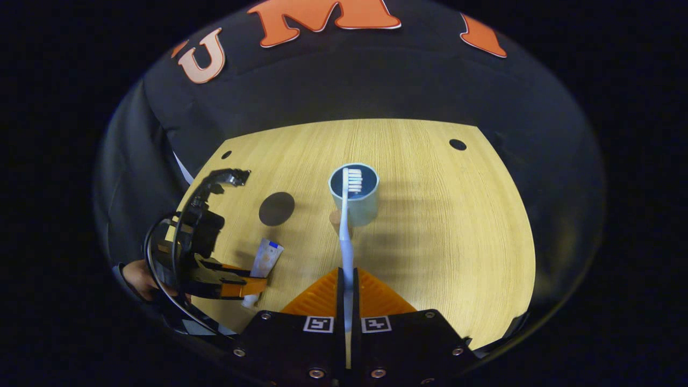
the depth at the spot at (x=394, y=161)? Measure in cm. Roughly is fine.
38 cm.
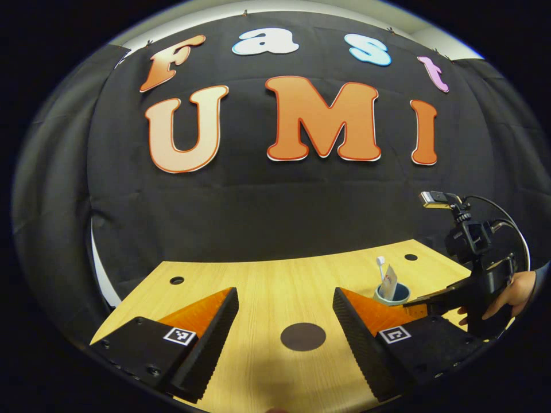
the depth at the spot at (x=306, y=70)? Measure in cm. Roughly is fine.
45 cm.
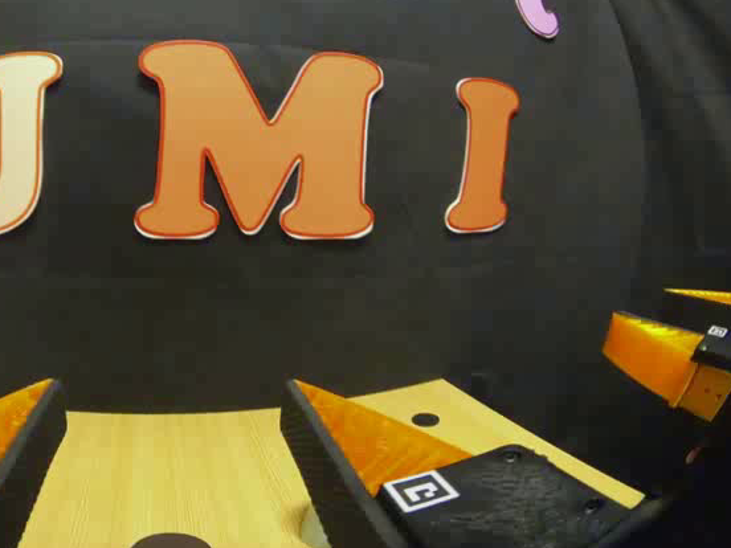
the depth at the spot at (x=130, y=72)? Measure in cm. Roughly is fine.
43 cm.
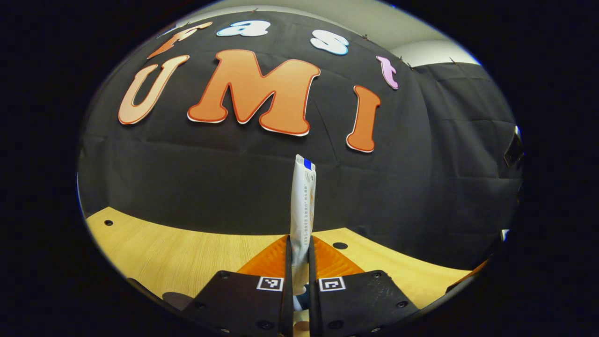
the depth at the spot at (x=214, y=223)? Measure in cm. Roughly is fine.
40 cm.
